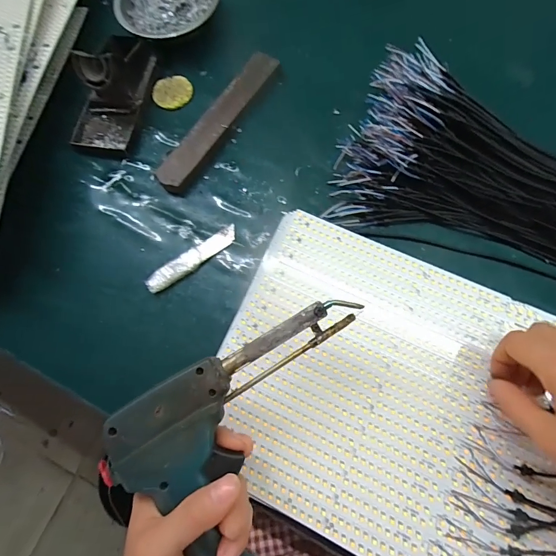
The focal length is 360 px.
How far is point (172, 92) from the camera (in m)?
0.43
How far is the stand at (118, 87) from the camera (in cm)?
41.3
